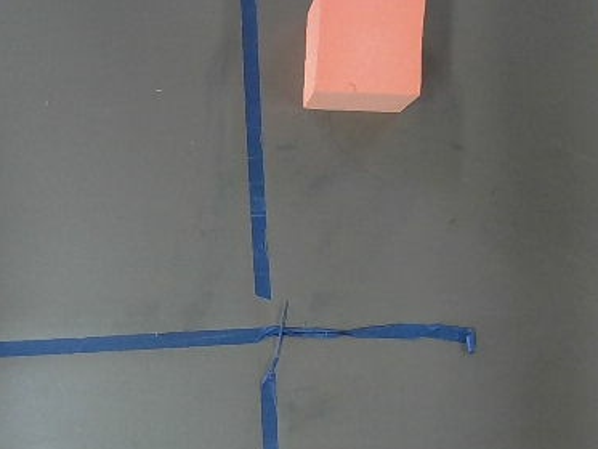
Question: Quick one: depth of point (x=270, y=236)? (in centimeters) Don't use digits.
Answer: Forty-eight centimetres

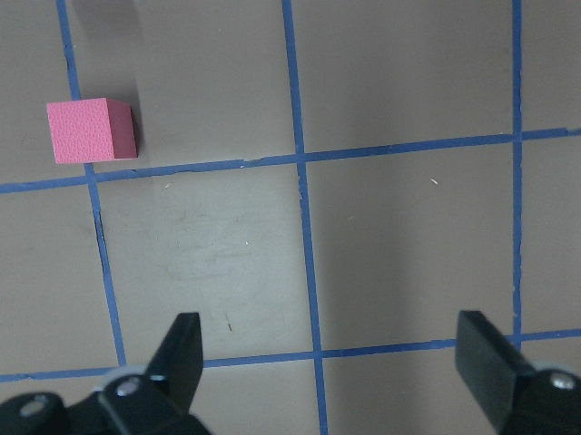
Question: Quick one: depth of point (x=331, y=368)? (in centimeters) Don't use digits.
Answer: Fifty-two centimetres

